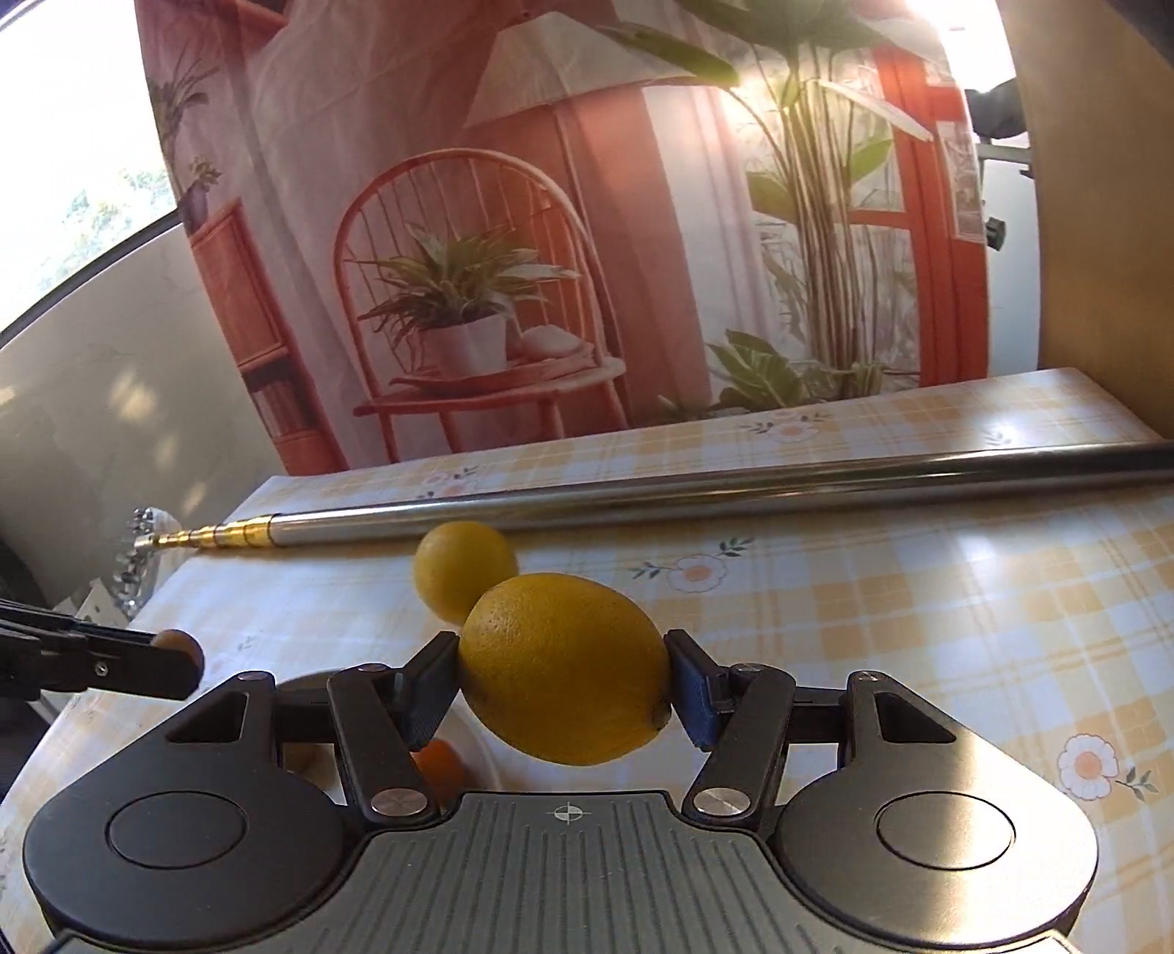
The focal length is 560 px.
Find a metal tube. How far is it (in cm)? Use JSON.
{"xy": [878, 481], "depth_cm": 27.0}
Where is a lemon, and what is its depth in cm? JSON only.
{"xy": [564, 667], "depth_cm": 12.1}
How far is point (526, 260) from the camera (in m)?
0.67
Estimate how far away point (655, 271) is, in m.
0.64
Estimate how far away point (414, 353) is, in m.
0.81
